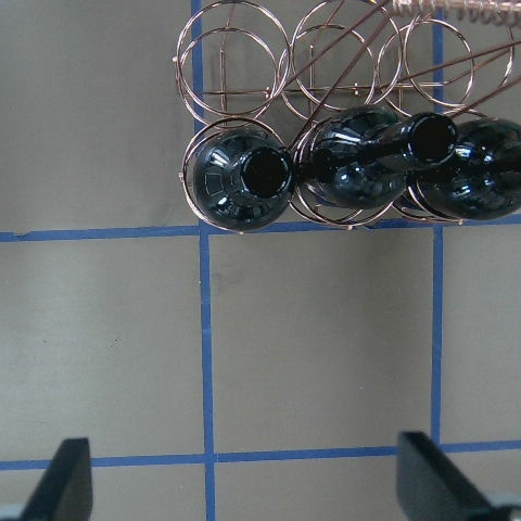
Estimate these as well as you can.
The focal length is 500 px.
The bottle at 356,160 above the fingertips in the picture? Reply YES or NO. YES
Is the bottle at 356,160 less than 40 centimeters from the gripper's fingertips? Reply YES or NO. YES
